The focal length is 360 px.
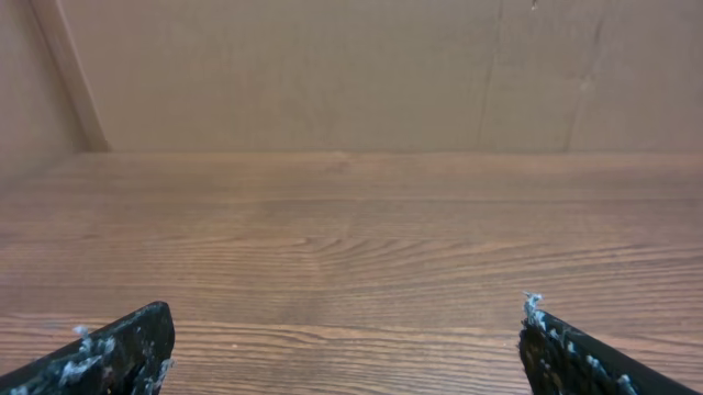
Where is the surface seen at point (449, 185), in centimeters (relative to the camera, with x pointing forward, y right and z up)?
(50.8, 13.7, 1.8)

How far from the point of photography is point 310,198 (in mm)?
493

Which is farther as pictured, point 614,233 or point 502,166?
point 502,166

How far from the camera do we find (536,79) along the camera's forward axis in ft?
1.805

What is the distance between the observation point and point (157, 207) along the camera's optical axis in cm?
48.1

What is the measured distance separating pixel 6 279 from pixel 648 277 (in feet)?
2.104

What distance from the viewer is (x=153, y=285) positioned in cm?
34.9

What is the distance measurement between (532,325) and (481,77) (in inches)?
21.11

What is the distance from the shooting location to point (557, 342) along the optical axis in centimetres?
8.0

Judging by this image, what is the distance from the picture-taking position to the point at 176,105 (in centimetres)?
61.2

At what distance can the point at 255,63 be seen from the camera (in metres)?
0.567

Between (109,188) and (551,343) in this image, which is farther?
(109,188)

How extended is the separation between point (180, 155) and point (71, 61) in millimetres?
223

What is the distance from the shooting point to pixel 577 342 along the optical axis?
0.242 feet

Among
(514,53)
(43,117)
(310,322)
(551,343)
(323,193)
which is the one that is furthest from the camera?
(43,117)

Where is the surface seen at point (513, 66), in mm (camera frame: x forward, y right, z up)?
(543, 245, 202)

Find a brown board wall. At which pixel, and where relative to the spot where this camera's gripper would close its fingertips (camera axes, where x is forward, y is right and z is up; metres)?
(328,66), offset (0.466, -0.038, 0.242)

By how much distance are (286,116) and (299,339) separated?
0.413 metres
